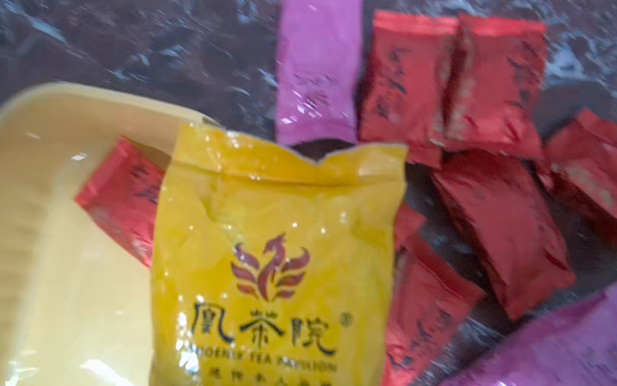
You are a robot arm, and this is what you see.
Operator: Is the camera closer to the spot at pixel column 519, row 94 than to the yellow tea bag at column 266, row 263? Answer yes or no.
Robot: no
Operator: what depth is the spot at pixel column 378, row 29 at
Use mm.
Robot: Roughly 268 millimeters.
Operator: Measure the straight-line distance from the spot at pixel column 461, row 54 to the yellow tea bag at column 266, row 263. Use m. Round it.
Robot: Roughly 0.25 meters in a straight line.
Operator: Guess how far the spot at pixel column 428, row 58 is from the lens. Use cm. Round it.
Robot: I'd say 26 centimeters.
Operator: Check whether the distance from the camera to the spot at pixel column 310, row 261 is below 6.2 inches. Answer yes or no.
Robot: yes
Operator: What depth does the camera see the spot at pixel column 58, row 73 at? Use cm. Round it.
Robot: It's 25 centimeters away.
